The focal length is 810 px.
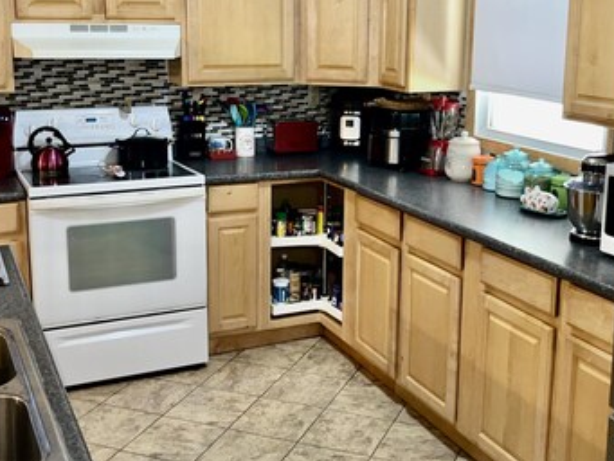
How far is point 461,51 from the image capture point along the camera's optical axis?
368cm

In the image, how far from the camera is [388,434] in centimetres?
325

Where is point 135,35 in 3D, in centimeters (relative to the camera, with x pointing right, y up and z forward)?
(-78, 89, 365)

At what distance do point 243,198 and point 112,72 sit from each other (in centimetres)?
93

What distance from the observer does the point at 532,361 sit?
2.58 meters

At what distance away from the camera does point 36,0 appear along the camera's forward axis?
355 cm

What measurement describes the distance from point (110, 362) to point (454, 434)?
1.53m

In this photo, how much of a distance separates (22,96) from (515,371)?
2.60m

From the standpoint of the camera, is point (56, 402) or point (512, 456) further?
point (512, 456)

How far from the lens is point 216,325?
154 inches

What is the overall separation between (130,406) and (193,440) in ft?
1.37

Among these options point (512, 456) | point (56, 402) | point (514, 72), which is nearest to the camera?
point (56, 402)

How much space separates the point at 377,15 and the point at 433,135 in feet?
2.07

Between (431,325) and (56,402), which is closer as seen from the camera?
(56,402)

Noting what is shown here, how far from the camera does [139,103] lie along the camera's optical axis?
407 centimetres

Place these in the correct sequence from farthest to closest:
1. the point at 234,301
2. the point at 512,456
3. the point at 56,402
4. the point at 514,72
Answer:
1. the point at 234,301
2. the point at 514,72
3. the point at 512,456
4. the point at 56,402

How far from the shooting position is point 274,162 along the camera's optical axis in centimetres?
405

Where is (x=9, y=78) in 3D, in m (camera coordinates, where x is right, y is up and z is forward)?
(-1.31, 0.68, 3.60)

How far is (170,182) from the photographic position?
11.7ft

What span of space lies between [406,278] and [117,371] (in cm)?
136

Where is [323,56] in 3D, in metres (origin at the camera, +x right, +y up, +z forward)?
(0.08, 0.86, 3.96)

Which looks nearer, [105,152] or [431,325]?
[431,325]

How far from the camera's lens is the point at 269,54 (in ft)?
12.9
